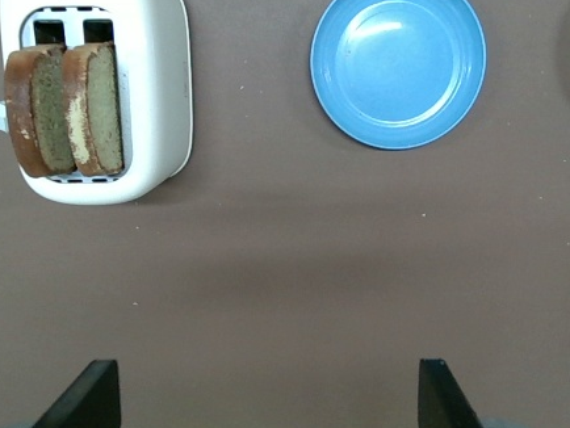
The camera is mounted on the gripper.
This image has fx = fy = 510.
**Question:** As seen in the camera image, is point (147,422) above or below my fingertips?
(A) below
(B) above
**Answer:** (A)

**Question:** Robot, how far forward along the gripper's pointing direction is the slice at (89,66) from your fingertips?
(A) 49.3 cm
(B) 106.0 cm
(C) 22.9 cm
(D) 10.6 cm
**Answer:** (C)

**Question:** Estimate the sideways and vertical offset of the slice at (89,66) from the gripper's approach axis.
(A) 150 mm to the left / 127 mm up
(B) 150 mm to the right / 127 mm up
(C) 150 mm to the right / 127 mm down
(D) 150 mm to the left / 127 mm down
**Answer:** (A)

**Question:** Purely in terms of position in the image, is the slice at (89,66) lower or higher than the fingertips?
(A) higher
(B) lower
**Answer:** (A)

